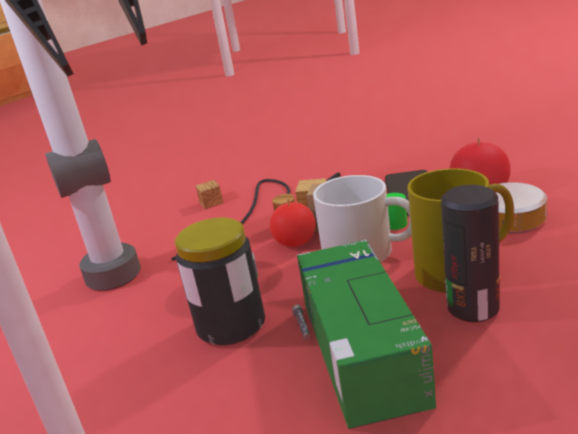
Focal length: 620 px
Seen from the camera, the can at 471,251 lies at a depth of 598 millimetres.
In this image, the depth of point 393,2 is roughly 2618 millimetres.
The estimated distance from the bolt at 301,321 to the mug at 357,215 is 147 millimetres.
The z-distance from the camera to point 368,369 is 511 millimetres.
For the cube at 209,194 versus the mug at 357,215, the deeper object is the cube.
In camera coordinates, the bolt at 301,321 has a depth of 670 millimetres.
